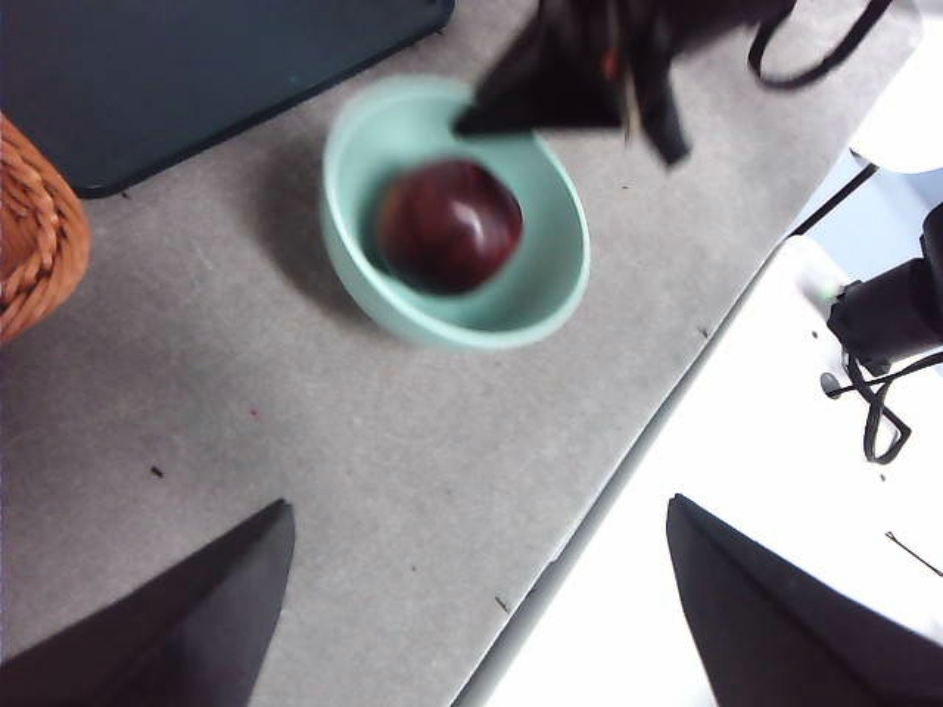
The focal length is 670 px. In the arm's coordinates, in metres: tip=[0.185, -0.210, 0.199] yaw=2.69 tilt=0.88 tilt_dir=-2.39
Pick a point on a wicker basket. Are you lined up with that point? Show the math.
Wicker basket: pixel (44, 227)
Where the gripper would land if it went straight down: (312, 603)
Offset right in the picture ≈ -0.108 m
Offset up in the picture ≈ 0.104 m
Picture right, in the arm's axes = (cos(yaw), sin(yaw)) = (cos(2.69), sin(2.69)) = (-0.900, 0.436)
Picture up, in the arm's axes = (-sin(yaw), cos(yaw)) = (-0.436, -0.900)
Move = offset right × picture right + offset up × picture up = -0.108 × (-0.900, 0.436) + 0.104 × (-0.436, -0.900) = (0.052, -0.141) m
New position = tip + move = (0.185, -0.210) + (0.052, -0.141) = (0.237, -0.351) m
Length of the move = √(0.052² + (-0.141)²) = 0.150 m
Lined up (within 0.02 m)? 0.150 ≥ 0.02, so no
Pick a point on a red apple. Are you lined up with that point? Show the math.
Red apple: pixel (450, 224)
Where the gripper would land if it went straight down: (312, 603)
Offset right in the picture ≈ 0.031 m
Offset up in the picture ≈ 0.149 m
Picture right, in the arm's axes = (cos(yaw), sin(yaw)) = (cos(2.69), sin(2.69)) = (-0.900, 0.436)
Picture up, in the arm's axes = (-sin(yaw), cos(yaw)) = (-0.436, -0.900)
Move = offset right × picture right + offset up × picture up = 0.031 × (-0.900, 0.436) + 0.149 × (-0.436, -0.900) = (-0.093, -0.121) m
New position = tip + move = (0.185, -0.210) + (-0.093, -0.121) = (0.092, -0.331) m
Length of the move = √((-0.093)² + (-0.121)²) = 0.153 m
Lined up (within 0.02 m)? 0.153 ≥ 0.02, so no
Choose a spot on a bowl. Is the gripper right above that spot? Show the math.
Bowl: pixel (394, 125)
Where the gripper would land if it went straight down: (312, 603)
Offset right in the picture ≈ 0.007 m
Offset up in the picture ≈ 0.206 m
Picture right, in the arm's axes = (cos(yaw), sin(yaw)) = (cos(2.69), sin(2.69)) = (-0.900, 0.436)
Picture up, in the arm's axes = (-sin(yaw), cos(yaw)) = (-0.436, -0.900)
Move = offset right × picture right + offset up × picture up = 0.007 × (-0.900, 0.436) + 0.206 × (-0.436, -0.900) = (-0.096, -0.182) m
New position = tip + move = (0.185, -0.210) + (-0.096, -0.182) = (0.089, -0.392) m
Length of the move = √((-0.096)² + (-0.182)²) = 0.206 m
Lined up (within 0.02 m)? 0.206 ≥ 0.02, so no
